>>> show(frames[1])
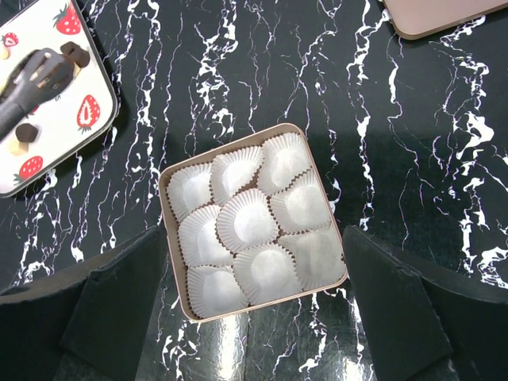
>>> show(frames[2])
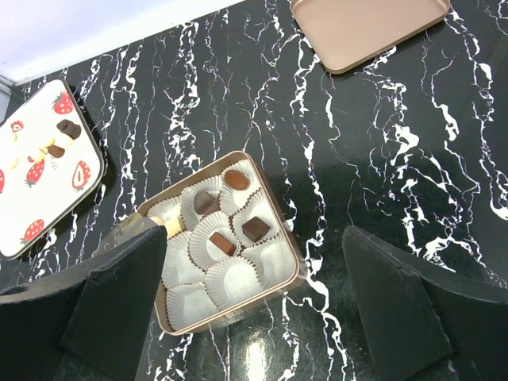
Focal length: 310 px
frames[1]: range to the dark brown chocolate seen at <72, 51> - 530 millimetres.
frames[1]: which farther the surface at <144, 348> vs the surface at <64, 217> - The surface at <64, 217>.
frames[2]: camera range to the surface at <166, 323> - 378 millimetres.
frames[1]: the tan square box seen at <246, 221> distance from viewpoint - 366 millimetres.
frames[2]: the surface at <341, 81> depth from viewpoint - 455 millimetres.
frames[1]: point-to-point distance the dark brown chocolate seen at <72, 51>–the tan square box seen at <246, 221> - 444 millimetres.
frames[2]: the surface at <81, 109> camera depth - 649 millimetres.
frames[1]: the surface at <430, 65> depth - 378 millimetres.
